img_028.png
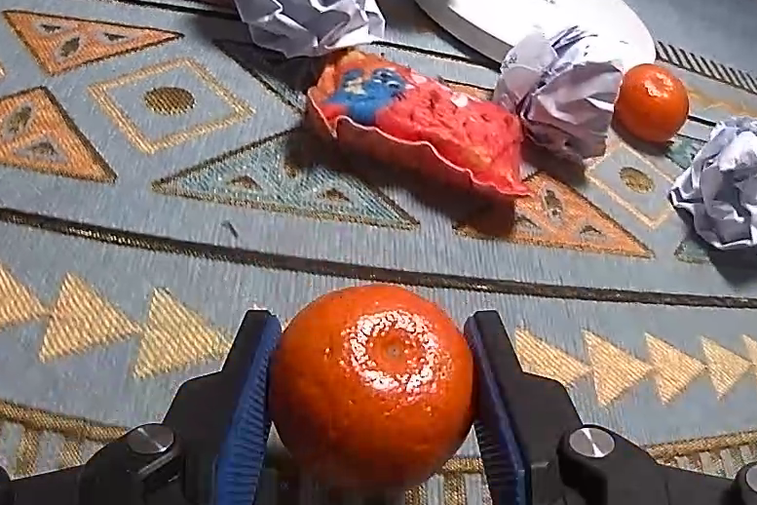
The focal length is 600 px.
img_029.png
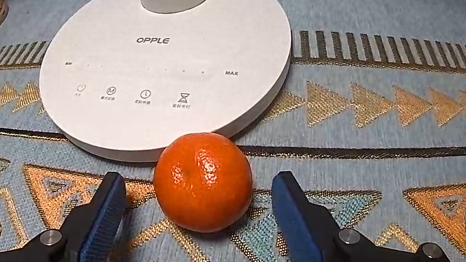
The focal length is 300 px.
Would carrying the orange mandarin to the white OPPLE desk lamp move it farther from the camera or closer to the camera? farther
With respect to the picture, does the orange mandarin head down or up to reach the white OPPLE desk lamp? up
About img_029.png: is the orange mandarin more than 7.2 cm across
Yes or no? No
